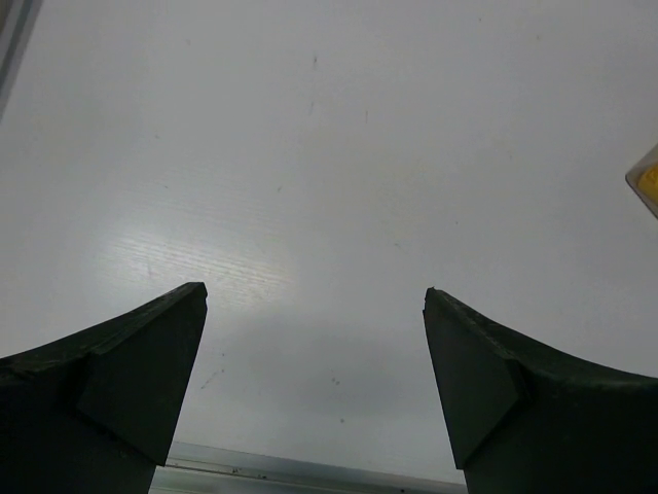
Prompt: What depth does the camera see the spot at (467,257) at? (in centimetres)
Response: The spot at (467,257) sits about 46.6 centimetres away.

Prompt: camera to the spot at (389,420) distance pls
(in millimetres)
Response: It's 427 millimetres away.

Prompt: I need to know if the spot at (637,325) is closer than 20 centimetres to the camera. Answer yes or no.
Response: no

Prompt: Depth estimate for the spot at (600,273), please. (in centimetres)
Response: 49.2 centimetres, roughly.

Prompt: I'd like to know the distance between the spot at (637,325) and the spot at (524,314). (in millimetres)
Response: It comes to 154 millimetres.

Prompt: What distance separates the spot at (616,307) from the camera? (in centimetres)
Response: I'd estimate 48.9 centimetres.

